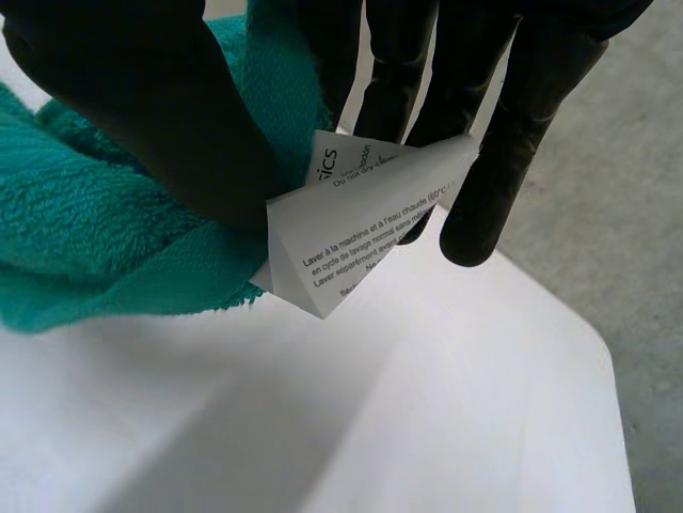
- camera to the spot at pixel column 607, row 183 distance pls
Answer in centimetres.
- about 54.9 centimetres
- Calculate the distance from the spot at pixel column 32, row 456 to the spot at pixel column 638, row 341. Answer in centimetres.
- about 71.4 centimetres
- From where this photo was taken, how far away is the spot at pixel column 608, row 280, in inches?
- about 23.4 inches
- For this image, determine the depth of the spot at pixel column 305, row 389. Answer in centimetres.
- about 29.2 centimetres
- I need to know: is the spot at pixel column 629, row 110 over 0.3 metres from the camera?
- yes
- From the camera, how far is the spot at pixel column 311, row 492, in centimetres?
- about 24.4 centimetres
